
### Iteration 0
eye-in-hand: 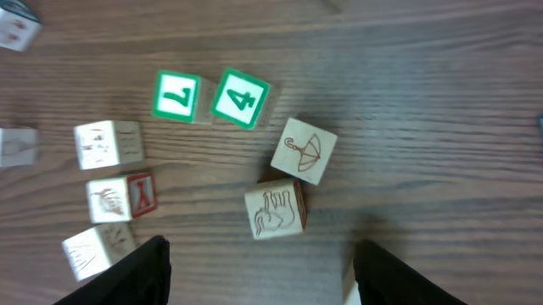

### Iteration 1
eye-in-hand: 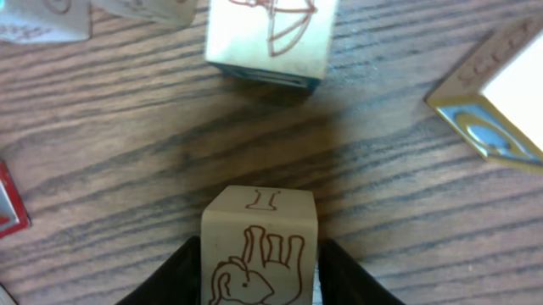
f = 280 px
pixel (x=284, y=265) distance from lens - 7.4 centimetres
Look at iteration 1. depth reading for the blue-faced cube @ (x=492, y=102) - 6.2 centimetres
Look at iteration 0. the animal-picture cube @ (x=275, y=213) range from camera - 16.1 centimetres
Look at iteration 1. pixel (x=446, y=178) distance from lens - 9.3 centimetres
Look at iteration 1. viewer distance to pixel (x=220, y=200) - 8.5 centimetres
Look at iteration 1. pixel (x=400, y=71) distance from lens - 9.0 centimetres
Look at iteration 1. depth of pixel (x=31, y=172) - 10.9 centimetres
